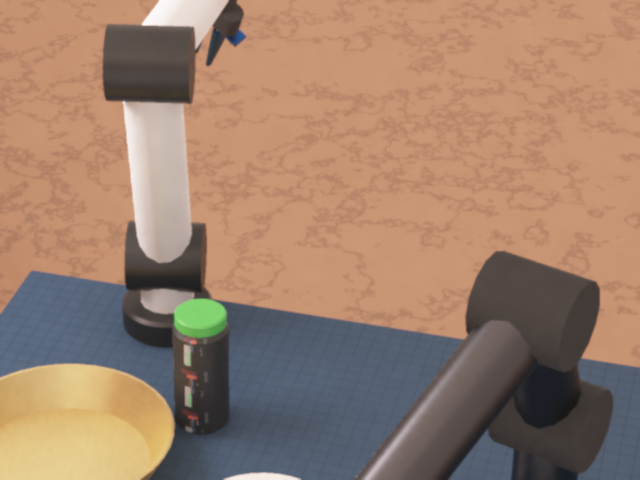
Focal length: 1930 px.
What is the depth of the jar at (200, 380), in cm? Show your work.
Actual span ≈ 15.2 cm
Edges: (200, 299), (200, 434)
Span in pixels = 434 - 299 = 135 px
Depth = focal length * actual span / span in pixels = 1930 * 15.2 / 135 = 217.3 cm
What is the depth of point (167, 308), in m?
2.244
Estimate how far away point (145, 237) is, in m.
2.176
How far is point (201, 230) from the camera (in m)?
2.217
